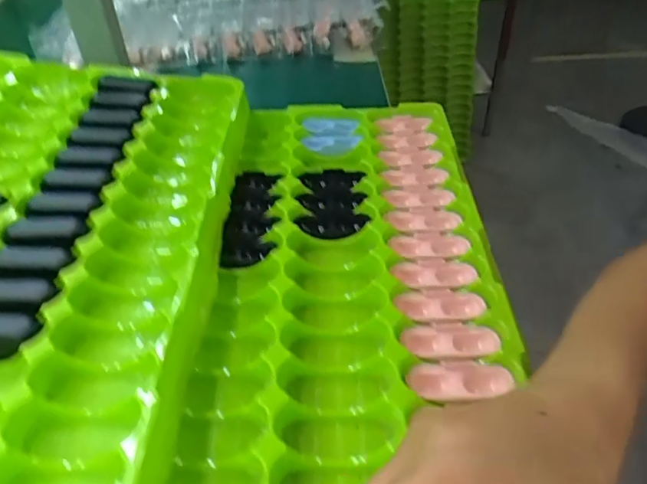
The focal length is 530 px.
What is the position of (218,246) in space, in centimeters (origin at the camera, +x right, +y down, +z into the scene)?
(-8.1, 0.4, 41.6)

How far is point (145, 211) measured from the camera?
17.13 inches

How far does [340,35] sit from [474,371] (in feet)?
1.700

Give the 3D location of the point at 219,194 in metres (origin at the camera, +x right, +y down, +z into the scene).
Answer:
(-0.084, -0.038, 0.434)

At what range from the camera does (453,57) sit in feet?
4.957

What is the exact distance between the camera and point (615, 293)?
31.5 centimetres

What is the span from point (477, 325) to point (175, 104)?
1.226 feet

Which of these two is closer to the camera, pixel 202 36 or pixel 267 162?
pixel 267 162

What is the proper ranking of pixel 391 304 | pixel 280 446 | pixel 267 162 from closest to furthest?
pixel 280 446 < pixel 391 304 < pixel 267 162

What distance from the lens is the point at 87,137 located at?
47.7 cm

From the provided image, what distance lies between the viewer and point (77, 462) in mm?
280

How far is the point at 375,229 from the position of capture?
42.4cm

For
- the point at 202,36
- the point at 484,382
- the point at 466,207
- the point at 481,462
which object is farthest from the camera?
the point at 202,36

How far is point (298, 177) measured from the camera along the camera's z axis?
49.7cm

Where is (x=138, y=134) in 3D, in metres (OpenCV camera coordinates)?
(-0.168, -0.097, 0.484)

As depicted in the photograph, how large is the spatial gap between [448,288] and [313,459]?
0.514 feet

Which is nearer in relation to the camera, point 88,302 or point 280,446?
point 280,446

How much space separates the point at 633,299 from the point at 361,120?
0.321 m

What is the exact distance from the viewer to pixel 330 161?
523 millimetres

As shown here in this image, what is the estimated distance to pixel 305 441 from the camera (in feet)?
1.045

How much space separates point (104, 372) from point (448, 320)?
0.735 ft

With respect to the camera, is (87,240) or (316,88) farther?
(316,88)

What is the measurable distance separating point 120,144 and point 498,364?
365 millimetres
